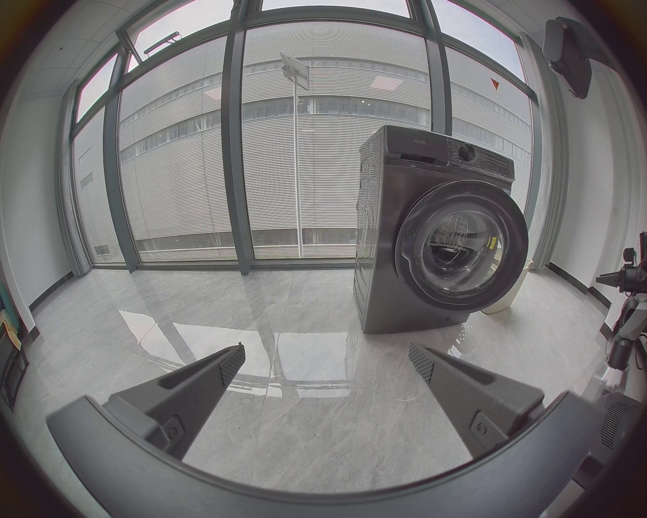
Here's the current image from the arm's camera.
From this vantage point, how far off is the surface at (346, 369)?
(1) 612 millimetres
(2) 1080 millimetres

1

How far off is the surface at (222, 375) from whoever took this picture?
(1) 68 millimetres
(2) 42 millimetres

1

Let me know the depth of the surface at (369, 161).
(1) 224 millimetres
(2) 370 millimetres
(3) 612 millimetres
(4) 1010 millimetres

3

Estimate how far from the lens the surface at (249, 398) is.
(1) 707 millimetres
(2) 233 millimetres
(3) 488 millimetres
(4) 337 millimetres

3

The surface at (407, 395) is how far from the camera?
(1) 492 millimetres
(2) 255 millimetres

1

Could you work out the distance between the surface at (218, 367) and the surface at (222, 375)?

7 millimetres

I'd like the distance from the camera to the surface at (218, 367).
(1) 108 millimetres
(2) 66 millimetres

2

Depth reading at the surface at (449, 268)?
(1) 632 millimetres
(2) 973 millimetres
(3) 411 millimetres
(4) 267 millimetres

1

